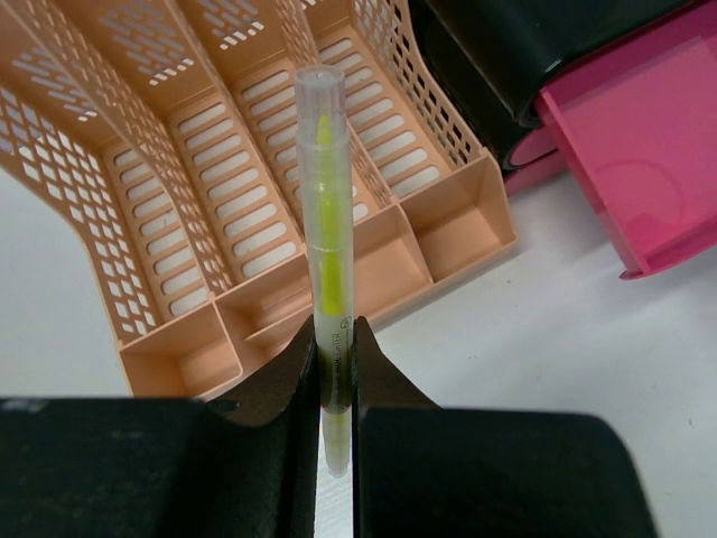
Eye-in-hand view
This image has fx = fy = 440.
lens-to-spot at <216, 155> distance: 46.8 centimetres
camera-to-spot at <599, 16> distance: 25.6 centimetres
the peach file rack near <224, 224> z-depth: 44.3 centimetres
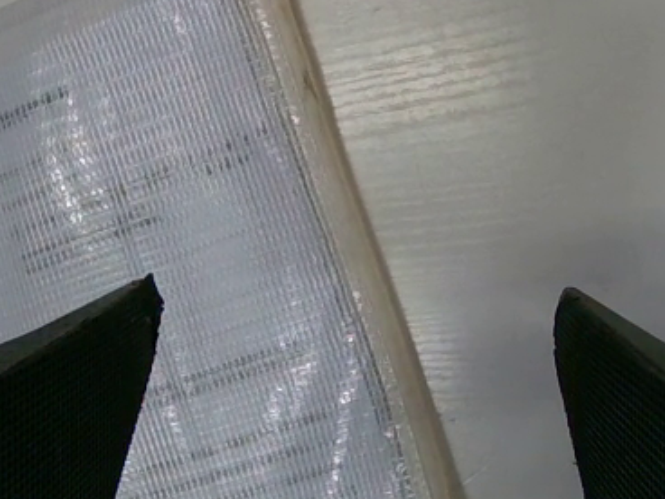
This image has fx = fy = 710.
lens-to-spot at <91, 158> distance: 28.8 centimetres
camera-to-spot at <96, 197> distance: 28.9 centimetres
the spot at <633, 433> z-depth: 9.9 centimetres
